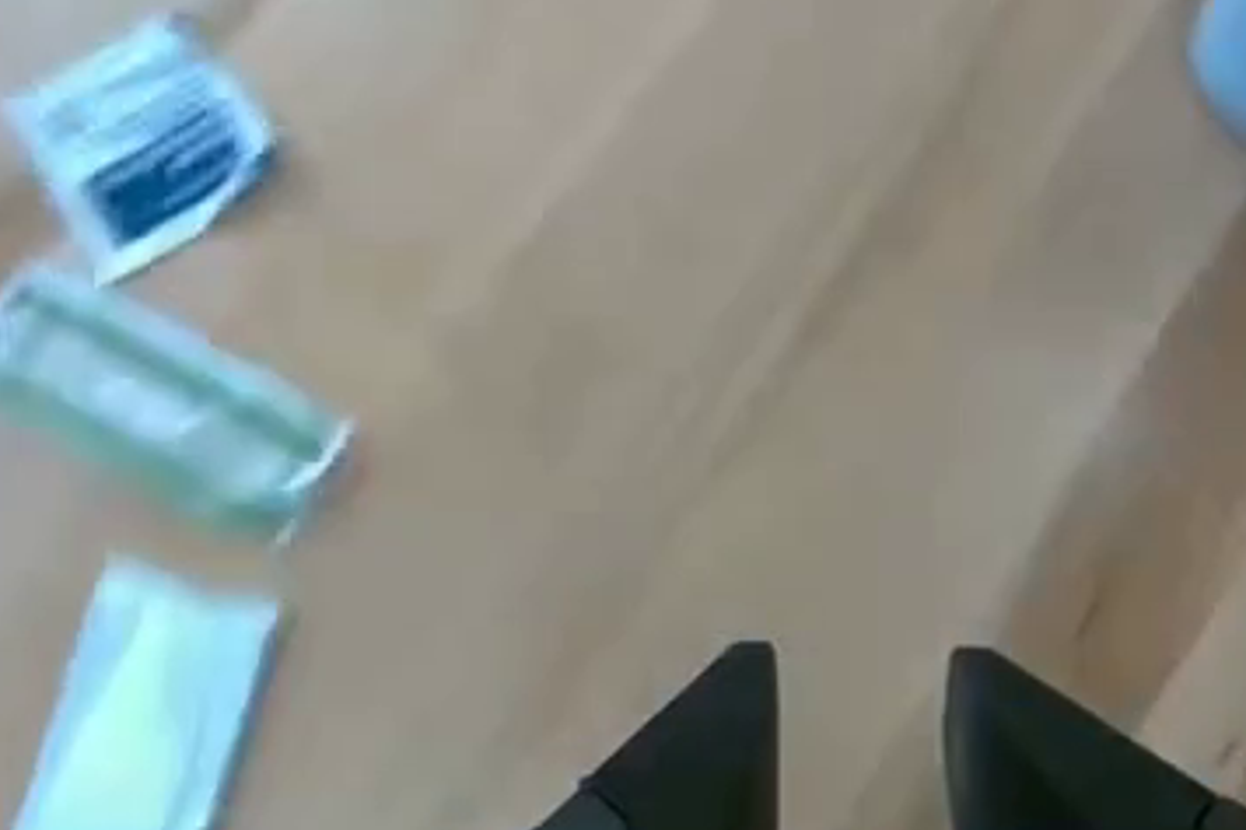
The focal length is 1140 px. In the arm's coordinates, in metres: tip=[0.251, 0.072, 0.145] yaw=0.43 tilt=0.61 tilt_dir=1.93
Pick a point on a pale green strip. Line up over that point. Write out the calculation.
Pale green strip: pixel (148, 400)
Where the gripper would land: (794, 772)
Error right in the picture ≈ -0.146 m
Error up in the picture ≈ 0.082 m
Picture right, in the arm's axes = (cos(yaw), sin(yaw)) = (cos(0.43), sin(0.43)) = (0.909, 0.417)
Picture up, in the arm's axes = (-sin(yaw), cos(yaw)) = (-0.417, 0.909)
Move = error right * picture right + error up * picture up = -0.146 * (0.909, 0.417) + 0.082 * (-0.417, 0.909) = (-0.167, 0.014) m
New position = tip + move = (0.251, 0.072) + (-0.167, 0.014) = (0.084, 0.086) m
Distance to move = sqrt((-0.167)^2 + 0.014^2) = 0.168 m
Already lined up (within 0.02 m)? 0.168 >= 0.02, so no
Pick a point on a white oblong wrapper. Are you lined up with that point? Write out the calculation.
White oblong wrapper: pixel (138, 733)
Where the gripper would land: (794, 772)
Error right in the picture ≈ -0.142 m
Error up in the picture ≈ 0.009 m
Picture right, in the arm's axes = (cos(yaw), sin(yaw)) = (cos(0.43), sin(0.43)) = (0.909, 0.417)
Picture up, in the arm's axes = (-sin(yaw), cos(yaw)) = (-0.417, 0.909)
Move = error right * picture right + error up * picture up = -0.142 * (0.909, 0.417) + 0.009 * (-0.417, 0.909) = (-0.133, -0.051) m
New position = tip + move = (0.251, 0.072) + (-0.133, -0.051) = (0.118, 0.021) m
Distance to move = sqrt((-0.133)^2 + (-0.051)^2) = 0.142 m
Lined up (within 0.02 m)? 0.142 >= 0.02, so no
